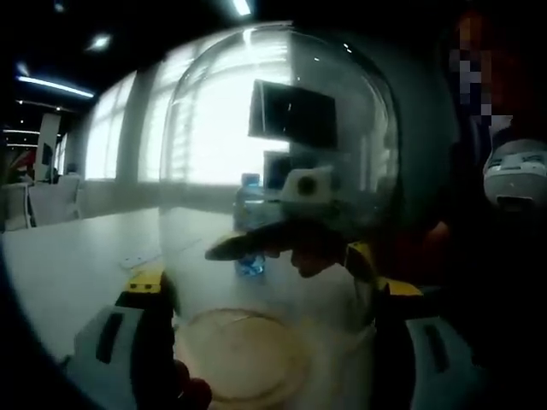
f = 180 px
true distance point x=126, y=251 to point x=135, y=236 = 15.3 cm
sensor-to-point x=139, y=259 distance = 33.3 cm
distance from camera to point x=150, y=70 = 174.6 cm
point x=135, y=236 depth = 47.6 cm
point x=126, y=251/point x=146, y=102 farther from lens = point x=146, y=102
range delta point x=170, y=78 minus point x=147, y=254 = 129.3 cm
